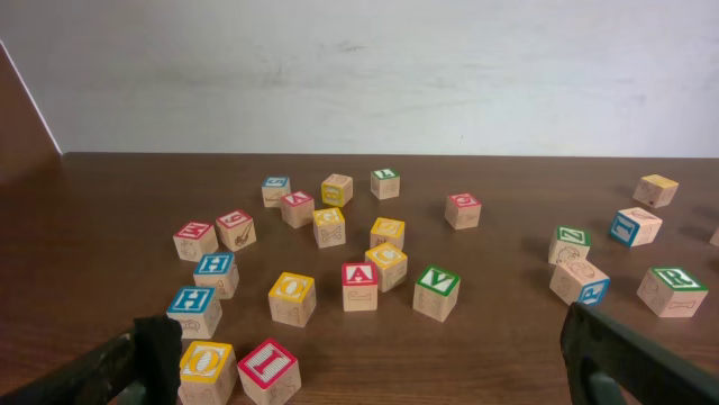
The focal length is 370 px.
Question: How much more must the gripper move forward for its fingers to be level with the cube at <293, 296>? Measure in m.
Answer: 0.163 m.

Question: Is the cube at <293, 296> on the left or right of the gripper as seen in the photo?
Answer: Left.

Question: What does the arm have to do, in the gripper's frame, to bring its fingertips to the yellow corner block at <206, 356>? Measure in m.
Answer: Left: 0.105 m; down: 0.131 m; forward: 0.106 m.

